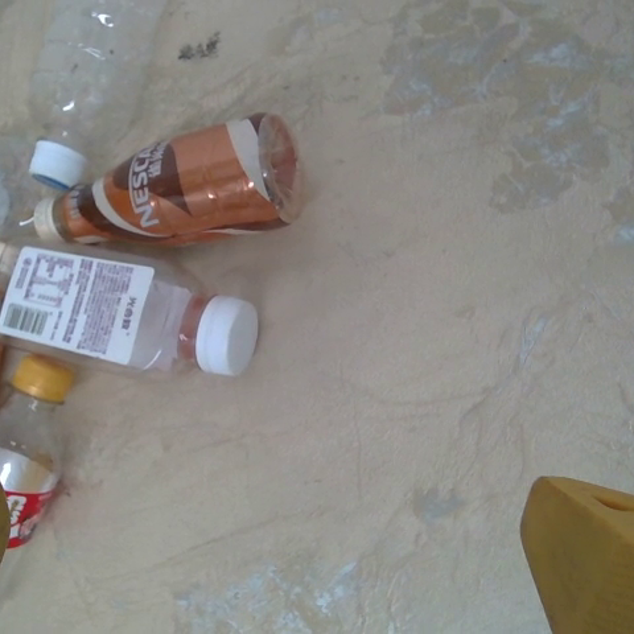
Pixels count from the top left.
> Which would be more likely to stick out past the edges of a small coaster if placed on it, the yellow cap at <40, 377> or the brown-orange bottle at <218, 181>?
The brown-orange bottle
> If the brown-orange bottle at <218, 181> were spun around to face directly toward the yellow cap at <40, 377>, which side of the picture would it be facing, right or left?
Left
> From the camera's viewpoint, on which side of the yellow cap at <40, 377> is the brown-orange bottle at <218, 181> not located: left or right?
Left
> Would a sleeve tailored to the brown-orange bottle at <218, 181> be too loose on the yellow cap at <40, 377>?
Yes
